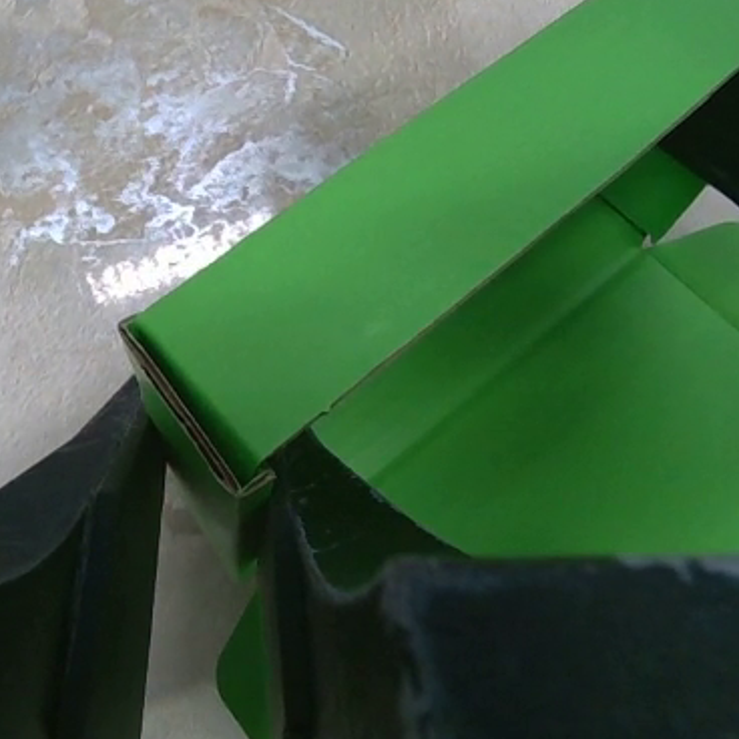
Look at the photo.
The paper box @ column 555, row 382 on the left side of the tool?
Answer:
No.
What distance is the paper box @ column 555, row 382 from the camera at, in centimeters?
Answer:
17.4
